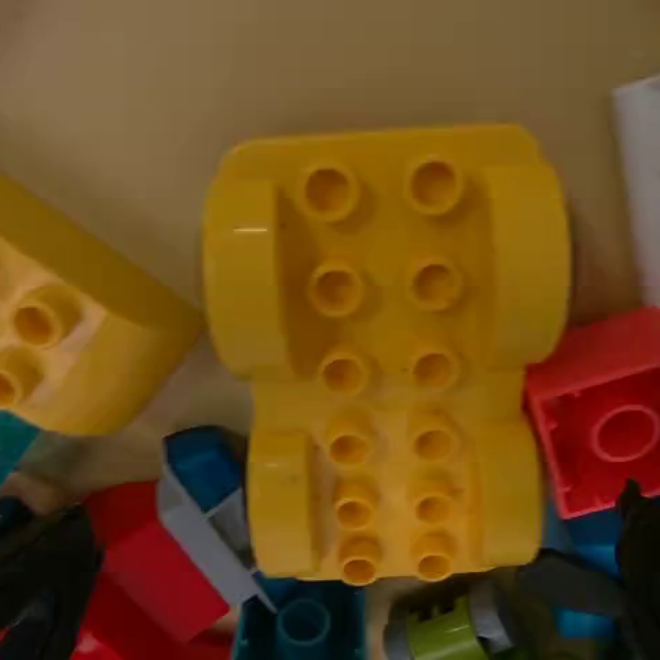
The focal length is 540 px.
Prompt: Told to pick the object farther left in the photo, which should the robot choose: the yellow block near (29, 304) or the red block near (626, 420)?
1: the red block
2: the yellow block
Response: 2

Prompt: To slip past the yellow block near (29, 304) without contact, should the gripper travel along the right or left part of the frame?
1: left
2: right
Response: 2

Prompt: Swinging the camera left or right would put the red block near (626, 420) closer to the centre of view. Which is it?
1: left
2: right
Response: 2

